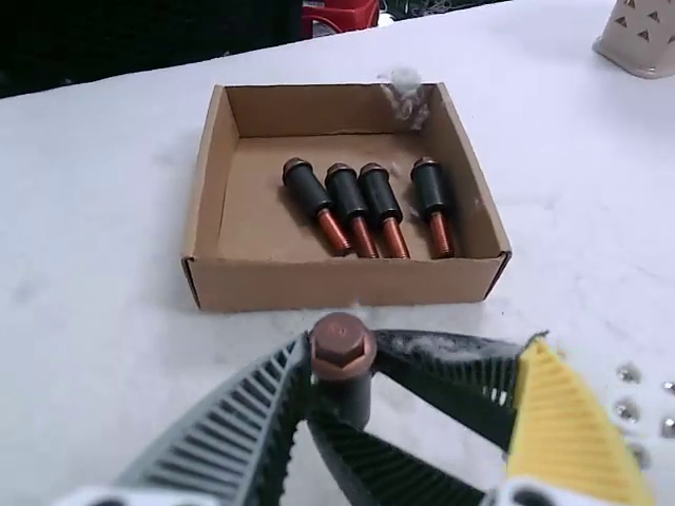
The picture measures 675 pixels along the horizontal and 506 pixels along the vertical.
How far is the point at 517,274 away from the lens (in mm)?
295

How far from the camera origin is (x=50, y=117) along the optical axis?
314mm

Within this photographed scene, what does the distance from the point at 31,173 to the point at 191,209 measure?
12.3 cm

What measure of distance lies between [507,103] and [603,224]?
14.5 centimetres

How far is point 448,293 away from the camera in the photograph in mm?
256

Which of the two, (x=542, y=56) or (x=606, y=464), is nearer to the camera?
(x=606, y=464)

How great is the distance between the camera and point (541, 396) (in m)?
0.102

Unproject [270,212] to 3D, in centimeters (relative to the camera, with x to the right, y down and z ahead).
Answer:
(-4.2, -2.5, 29.3)

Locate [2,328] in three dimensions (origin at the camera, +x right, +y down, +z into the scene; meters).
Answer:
(-0.154, 0.035, 0.218)

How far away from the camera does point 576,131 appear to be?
41.6 cm

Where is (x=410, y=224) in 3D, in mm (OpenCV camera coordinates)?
(44, -17, 294)

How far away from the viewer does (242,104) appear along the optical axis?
32.6cm

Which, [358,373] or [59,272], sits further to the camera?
[59,272]

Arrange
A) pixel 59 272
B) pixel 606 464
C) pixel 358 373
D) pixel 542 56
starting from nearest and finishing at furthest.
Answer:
pixel 606 464 < pixel 358 373 < pixel 59 272 < pixel 542 56

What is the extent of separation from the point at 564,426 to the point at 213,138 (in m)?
0.236

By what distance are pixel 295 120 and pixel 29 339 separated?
8.38 inches

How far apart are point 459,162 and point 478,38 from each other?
0.287 metres

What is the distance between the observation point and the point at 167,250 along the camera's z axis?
0.262 metres

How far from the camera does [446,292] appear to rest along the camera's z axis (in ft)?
0.836

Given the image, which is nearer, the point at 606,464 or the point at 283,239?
the point at 606,464

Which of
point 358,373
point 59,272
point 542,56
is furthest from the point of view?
point 542,56

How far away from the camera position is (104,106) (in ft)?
1.089

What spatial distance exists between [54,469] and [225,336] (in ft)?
0.280
